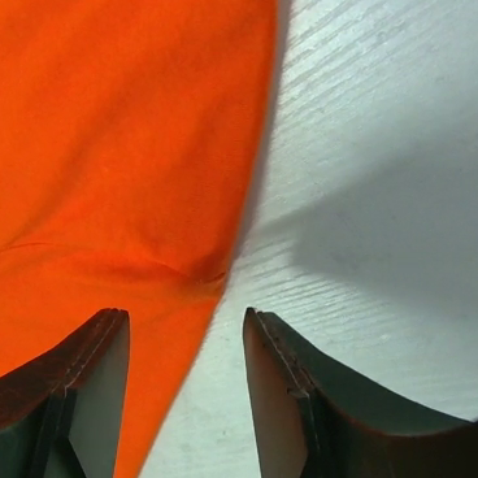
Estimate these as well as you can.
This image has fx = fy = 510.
Operator: Give me the fingertip distance to the orange cloth seen at (x=17, y=122). Measure in inches. No need to be exact. Spell it out.
Robot: Four inches.
